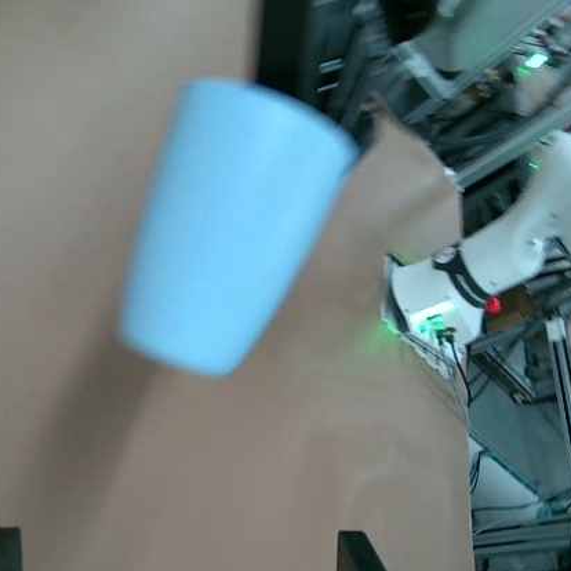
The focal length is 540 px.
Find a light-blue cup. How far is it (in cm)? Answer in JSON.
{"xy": [253, 168], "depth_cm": 27.7}
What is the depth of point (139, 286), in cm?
31.2
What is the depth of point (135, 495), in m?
0.53
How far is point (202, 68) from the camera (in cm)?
90.9
